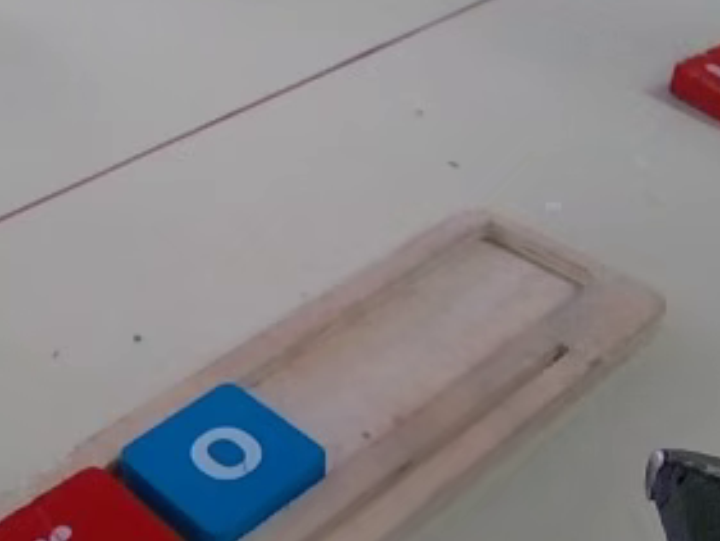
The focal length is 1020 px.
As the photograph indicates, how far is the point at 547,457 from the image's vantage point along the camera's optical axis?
0.21 m

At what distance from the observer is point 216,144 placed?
298 millimetres

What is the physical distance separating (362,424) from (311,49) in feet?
0.58

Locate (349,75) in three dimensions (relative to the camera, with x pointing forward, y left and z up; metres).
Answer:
(0.334, 0.004, 0.060)

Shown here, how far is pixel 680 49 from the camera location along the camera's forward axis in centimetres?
35.7

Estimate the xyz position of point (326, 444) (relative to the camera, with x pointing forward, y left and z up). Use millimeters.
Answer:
(201, 7, -35)

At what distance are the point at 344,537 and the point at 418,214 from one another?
11.4cm

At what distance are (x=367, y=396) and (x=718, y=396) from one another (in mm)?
76

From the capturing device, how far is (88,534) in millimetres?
172

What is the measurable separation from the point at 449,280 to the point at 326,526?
8.2cm

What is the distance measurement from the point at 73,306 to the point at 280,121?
99 millimetres

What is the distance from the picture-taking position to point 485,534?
194mm

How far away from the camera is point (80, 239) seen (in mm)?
259

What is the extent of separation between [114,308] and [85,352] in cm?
1.6

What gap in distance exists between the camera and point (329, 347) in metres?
0.23

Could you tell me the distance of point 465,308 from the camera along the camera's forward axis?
0.24m

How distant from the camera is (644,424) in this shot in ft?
0.72

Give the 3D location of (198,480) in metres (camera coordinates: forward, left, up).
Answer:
(0.183, 0.030, -0.039)
